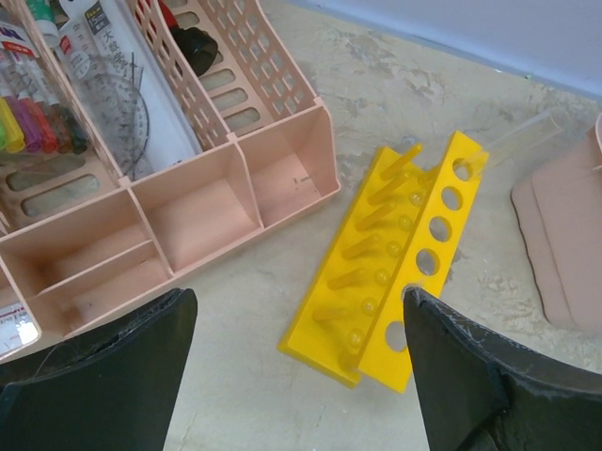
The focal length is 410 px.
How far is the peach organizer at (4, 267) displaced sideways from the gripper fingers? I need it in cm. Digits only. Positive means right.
-17.2
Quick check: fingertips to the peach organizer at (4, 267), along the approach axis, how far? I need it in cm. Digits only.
5.6
